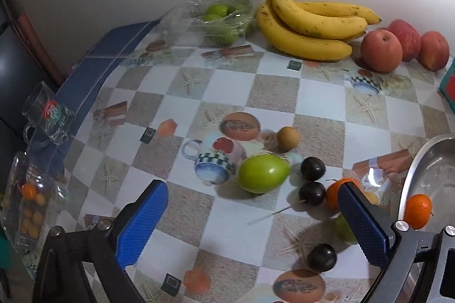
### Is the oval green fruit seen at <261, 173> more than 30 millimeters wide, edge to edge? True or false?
True.

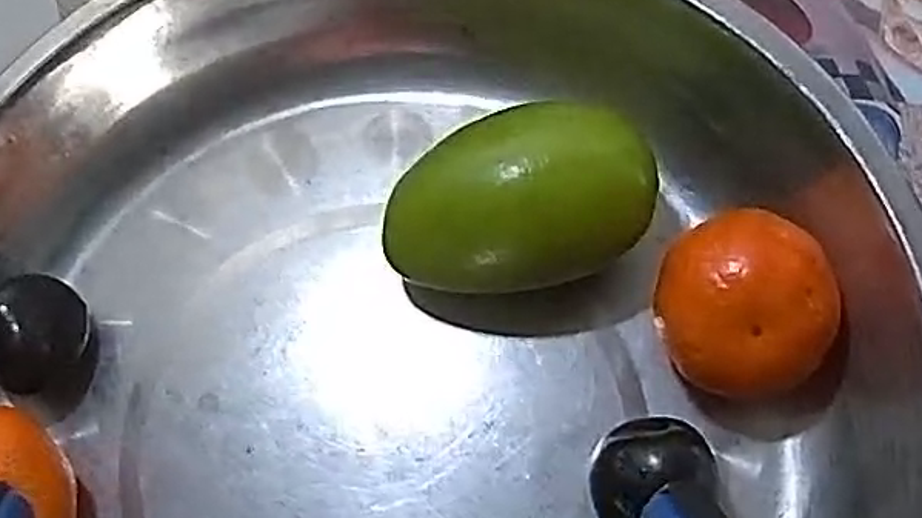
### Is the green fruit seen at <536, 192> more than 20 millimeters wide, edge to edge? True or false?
True.

